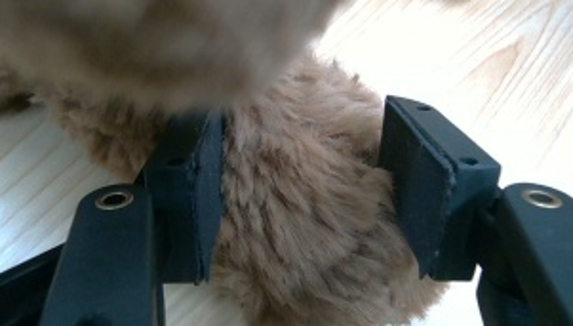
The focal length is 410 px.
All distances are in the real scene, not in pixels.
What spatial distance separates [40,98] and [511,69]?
19.7 centimetres

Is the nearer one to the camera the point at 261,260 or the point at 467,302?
the point at 261,260

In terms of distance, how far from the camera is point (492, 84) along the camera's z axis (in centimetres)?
18.9

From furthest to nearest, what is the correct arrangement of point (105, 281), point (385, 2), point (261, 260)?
1. point (385, 2)
2. point (261, 260)
3. point (105, 281)

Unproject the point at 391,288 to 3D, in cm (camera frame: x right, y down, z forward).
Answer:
(2.5, 3.0, 10.2)

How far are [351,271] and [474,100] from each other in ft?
0.389

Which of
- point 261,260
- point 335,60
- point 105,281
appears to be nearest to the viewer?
point 105,281

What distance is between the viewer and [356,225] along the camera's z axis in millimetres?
102

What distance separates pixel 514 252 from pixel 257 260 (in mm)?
56

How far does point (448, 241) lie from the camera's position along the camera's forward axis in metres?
0.083

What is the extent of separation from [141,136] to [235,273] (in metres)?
0.043

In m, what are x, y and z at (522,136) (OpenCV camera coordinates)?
(0.102, -0.012, 0.179)

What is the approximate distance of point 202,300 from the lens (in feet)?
0.399

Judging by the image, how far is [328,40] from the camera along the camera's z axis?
0.177m

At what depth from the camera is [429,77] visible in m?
0.181

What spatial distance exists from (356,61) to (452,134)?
93 millimetres

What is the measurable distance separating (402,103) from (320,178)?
0.091 feet

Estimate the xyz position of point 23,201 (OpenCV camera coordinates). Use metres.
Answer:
(-0.080, 0.011, 0.123)

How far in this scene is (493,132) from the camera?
0.176 meters

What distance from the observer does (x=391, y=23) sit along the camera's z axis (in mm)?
191

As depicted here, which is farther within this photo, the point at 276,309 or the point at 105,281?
the point at 276,309

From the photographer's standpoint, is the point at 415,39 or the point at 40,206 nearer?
the point at 40,206

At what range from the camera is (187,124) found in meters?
0.093
